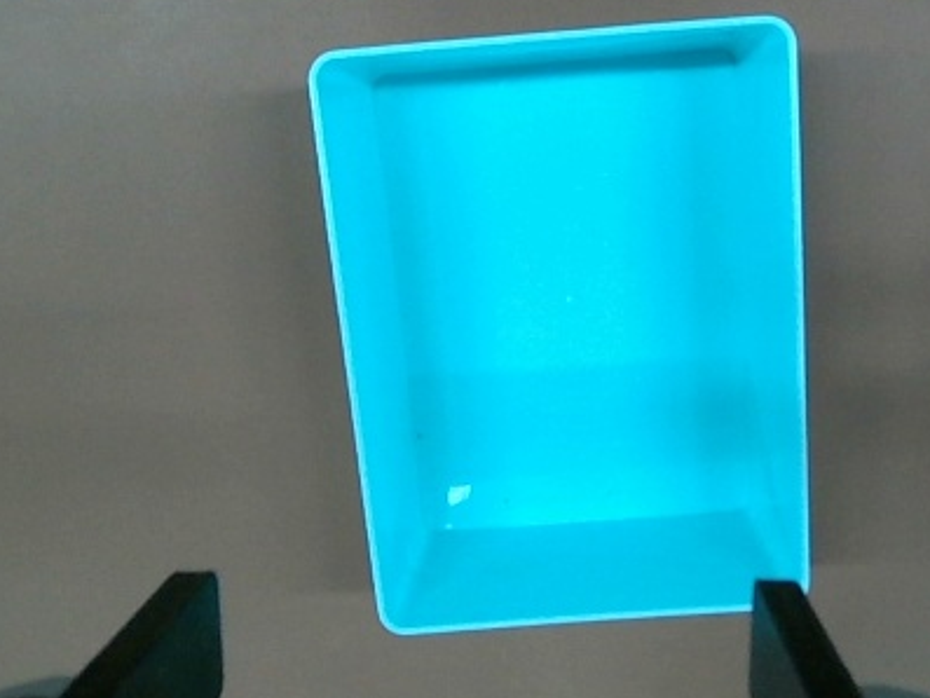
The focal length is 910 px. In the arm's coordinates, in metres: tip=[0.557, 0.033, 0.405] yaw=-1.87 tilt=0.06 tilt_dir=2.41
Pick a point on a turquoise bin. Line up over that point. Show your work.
Turquoise bin: pixel (565, 216)
Where the gripper would land: (546, 255)
Error right in the picture: about 0.012 m
Error up in the picture: about 0.023 m
Picture right, in the arm's axes = (cos(yaw), sin(yaw)) = (cos(-1.87), sin(-1.87)) = (-0.295, -0.956)
Picture up, in the arm's axes = (-sin(yaw), cos(yaw)) = (0.956, -0.295)
Move = error right * picture right + error up * picture up = 0.012 * (-0.295, -0.956) + 0.023 * (0.956, -0.295) = (0.018, -0.018) m
Target = tip + move = (0.557, 0.033) + (0.018, -0.018) = (0.575, 0.015) m
Distance to move = sqrt(0.018^2 + (-0.018)^2) = 0.025 m
Lined up before the move (within 0.02 m)? 0.025 >= 0.02, so no
